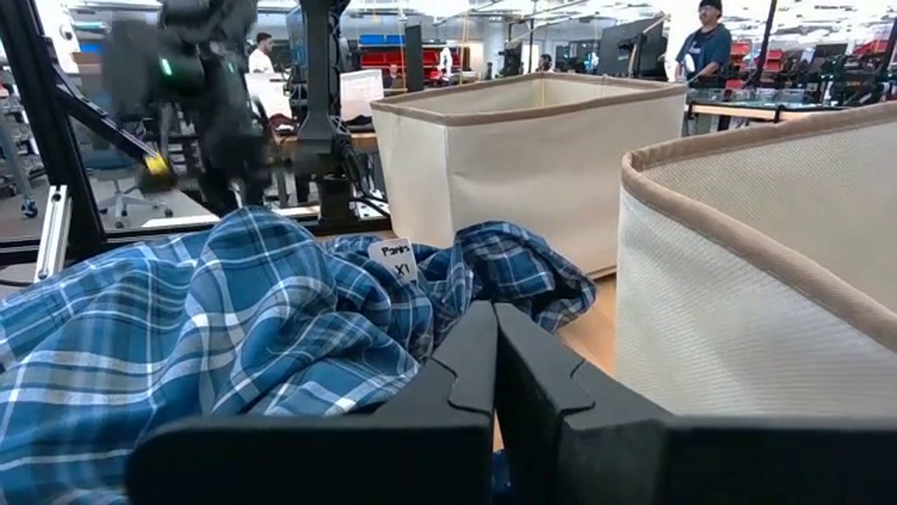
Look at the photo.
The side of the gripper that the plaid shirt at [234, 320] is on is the left.
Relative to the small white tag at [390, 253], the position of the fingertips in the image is lower.
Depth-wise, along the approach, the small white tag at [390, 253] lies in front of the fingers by 22.8 centimeters.
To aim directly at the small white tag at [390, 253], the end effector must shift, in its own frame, down.
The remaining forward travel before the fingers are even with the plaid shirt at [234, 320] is 8.6 centimeters.
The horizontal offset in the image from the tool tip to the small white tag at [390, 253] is 5.7 centimeters to the left.
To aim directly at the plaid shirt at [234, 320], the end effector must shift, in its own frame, down.
